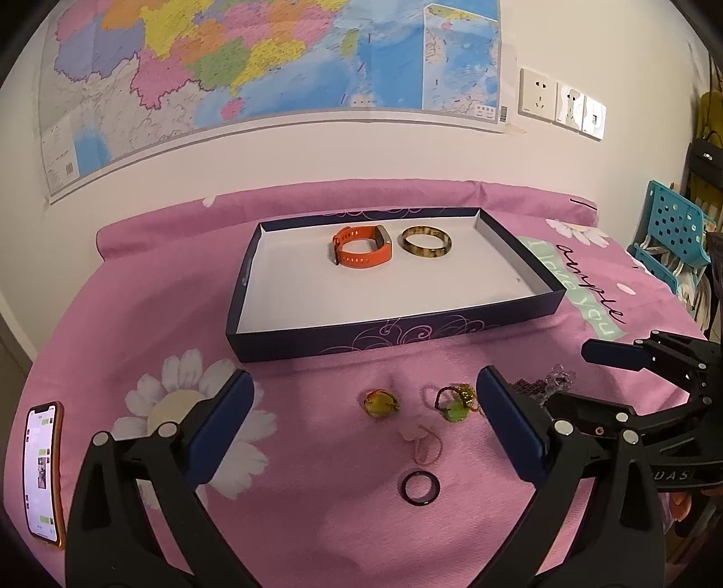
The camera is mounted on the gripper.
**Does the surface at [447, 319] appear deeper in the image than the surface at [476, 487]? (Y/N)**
Y

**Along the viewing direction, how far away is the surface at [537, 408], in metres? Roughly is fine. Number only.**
0.07

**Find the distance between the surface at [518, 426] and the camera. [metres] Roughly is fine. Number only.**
0.07

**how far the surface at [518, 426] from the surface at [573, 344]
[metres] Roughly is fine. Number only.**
0.20

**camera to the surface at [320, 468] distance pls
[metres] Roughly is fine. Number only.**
0.14

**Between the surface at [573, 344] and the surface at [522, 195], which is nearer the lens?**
surface at [573, 344]

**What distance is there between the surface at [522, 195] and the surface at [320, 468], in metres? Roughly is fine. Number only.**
0.51

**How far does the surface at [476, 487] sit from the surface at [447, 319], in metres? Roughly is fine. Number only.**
0.12

